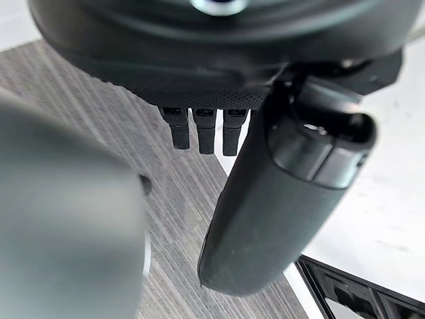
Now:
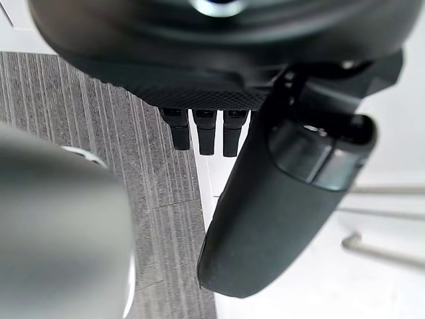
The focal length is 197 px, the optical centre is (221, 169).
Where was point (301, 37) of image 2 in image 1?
on the gripper
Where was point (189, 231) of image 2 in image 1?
[209, 171]
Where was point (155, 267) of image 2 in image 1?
[191, 208]
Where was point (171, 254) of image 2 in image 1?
[201, 194]
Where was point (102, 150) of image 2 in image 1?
[100, 123]
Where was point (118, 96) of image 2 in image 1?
hidden
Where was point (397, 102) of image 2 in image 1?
out of view
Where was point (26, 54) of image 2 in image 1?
out of view
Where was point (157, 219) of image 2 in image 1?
[176, 169]
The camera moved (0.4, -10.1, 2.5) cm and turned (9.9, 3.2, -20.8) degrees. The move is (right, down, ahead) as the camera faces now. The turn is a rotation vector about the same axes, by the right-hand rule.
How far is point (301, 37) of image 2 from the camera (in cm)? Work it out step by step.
Same point in image 1: it moves with the camera, so can't triangulate
Estimated depth ≈ 3.9 cm
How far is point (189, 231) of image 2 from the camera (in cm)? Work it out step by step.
Same point in image 1: (209, 171)
Lens distortion: small
Without the rotation = (209, 171) rotated by (-9.9, -3.2, 20.8) degrees = (192, 198)
Disparity in y = 198 - 231 = -33 px
Pixels from centre = 198 - 169 = 29 px
Depth = (focal length * move down - pixels from centre * move ahead) / disparity = (197 * (-10.1) - 29 * 2.5) / (-33) = (-1989.7 - 72.5) / (-33) = -2062.2 / (-33) = 62.5 cm
